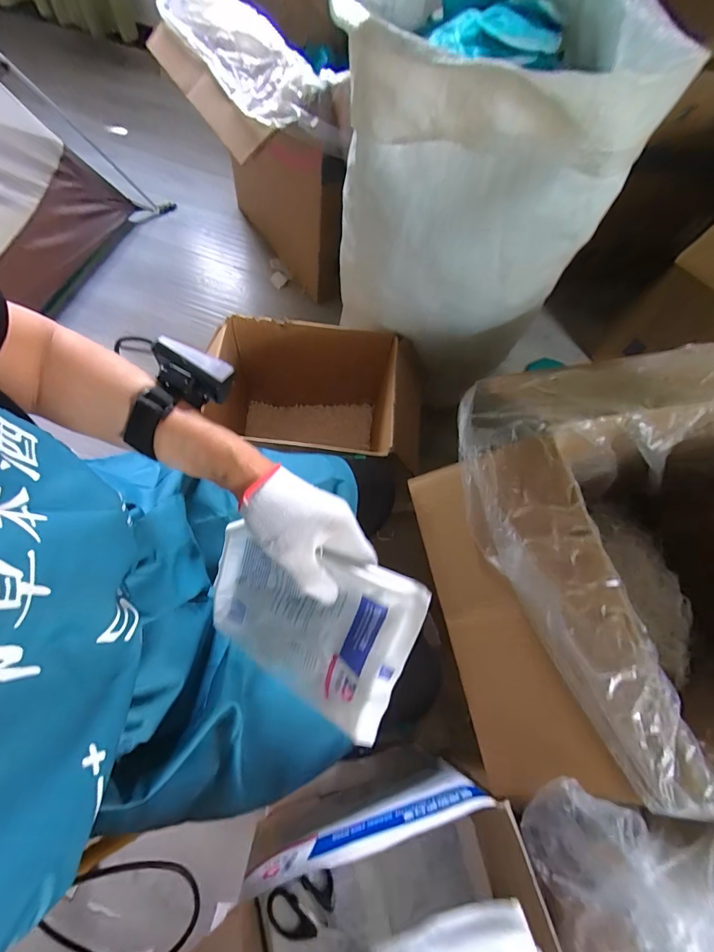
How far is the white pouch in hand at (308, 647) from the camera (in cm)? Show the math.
Opposite edges: (215, 586), (406, 665)
Physical span ≈ 17.9 cm
Span in the image = √((406 − 215)² + (665 − 586)²) = 207 px
Focal length ≈ 410 px
Distance from the camera = focal length × physical span / span in the image = 410 × 17.9 / 207 = 35.5 cm
